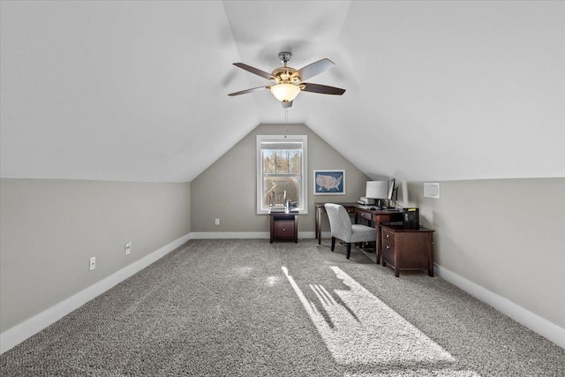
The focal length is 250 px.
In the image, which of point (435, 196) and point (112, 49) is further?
point (435, 196)

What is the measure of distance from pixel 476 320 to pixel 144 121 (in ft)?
10.9

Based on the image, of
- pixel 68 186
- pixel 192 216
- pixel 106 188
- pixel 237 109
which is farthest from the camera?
pixel 192 216

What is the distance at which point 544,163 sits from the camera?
5.62 ft

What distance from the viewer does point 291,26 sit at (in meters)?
2.12

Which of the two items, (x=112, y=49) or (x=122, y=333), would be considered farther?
(x=122, y=333)

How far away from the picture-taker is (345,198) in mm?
5242

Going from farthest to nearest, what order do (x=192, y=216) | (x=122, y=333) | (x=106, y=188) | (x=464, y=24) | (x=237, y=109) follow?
(x=192, y=216) → (x=237, y=109) → (x=106, y=188) → (x=122, y=333) → (x=464, y=24)

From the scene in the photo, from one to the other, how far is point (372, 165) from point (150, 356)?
3964 millimetres

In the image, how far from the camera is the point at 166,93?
217cm

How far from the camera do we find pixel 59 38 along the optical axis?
119cm

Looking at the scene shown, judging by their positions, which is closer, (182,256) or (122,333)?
(122,333)

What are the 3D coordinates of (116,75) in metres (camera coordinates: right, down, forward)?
(-1.07, -0.73, 1.60)

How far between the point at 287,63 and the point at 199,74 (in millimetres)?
978

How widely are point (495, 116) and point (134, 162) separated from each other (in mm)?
3266

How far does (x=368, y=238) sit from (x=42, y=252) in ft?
12.1

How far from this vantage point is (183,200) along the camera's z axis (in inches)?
191

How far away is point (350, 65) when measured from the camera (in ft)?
8.04

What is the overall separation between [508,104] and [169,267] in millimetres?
3854

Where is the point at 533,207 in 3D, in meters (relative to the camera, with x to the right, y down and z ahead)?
(1.96, 0.14, 1.94)

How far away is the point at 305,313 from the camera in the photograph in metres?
2.18

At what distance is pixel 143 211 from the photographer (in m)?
3.47

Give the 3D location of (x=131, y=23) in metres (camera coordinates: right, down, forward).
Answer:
(-0.87, -0.96, 1.44)
